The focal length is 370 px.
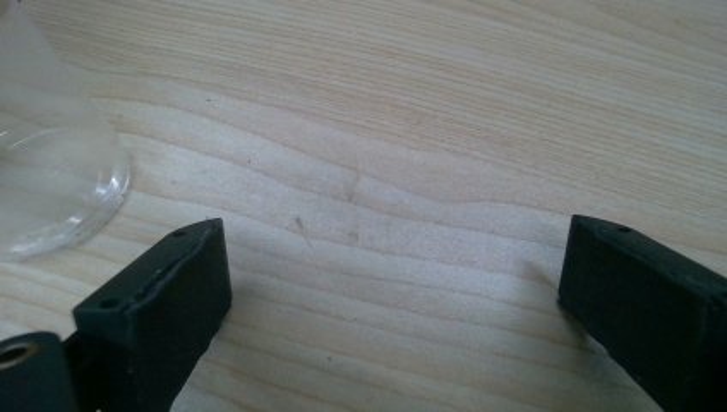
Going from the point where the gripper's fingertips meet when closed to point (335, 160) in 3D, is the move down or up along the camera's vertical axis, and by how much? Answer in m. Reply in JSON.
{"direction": "up", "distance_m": 0.021}

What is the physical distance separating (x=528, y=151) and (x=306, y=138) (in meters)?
0.073

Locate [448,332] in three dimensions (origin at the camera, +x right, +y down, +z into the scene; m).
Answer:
(0.022, 0.032, 0.096)

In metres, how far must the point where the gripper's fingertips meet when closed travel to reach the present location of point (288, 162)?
0.039

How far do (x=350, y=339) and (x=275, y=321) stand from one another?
2.0cm

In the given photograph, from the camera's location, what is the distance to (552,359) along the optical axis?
3.65 inches

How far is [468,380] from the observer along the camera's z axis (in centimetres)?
9.0

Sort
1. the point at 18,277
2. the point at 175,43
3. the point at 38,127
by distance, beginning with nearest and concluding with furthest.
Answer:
the point at 18,277 < the point at 38,127 < the point at 175,43

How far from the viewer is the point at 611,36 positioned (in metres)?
0.148

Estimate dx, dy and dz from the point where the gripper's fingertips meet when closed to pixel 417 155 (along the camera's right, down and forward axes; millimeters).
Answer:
(9, -23, 8)

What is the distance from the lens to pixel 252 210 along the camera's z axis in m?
0.111

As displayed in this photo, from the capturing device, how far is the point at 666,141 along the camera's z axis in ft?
0.407

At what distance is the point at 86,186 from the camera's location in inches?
4.43

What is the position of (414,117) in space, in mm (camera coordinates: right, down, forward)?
(18, -30, 128)

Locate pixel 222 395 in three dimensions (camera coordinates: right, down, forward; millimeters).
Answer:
(-34, 45, 88)

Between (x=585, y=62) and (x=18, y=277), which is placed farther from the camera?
(x=585, y=62)

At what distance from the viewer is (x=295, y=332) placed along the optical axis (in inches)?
3.75

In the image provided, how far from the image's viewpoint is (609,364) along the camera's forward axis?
0.092m

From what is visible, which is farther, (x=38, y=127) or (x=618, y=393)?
(x=38, y=127)

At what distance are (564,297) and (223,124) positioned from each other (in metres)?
0.116

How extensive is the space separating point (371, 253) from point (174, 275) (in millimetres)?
54

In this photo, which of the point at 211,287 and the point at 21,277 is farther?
the point at 21,277

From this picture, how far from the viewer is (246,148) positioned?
0.399ft

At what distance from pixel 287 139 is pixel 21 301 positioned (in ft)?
0.278

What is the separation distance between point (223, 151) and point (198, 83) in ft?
0.111

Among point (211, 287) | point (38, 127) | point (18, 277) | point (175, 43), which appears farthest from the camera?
point (175, 43)

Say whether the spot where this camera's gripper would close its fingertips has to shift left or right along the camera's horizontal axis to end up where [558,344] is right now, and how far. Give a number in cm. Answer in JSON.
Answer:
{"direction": "right", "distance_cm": 4.1}
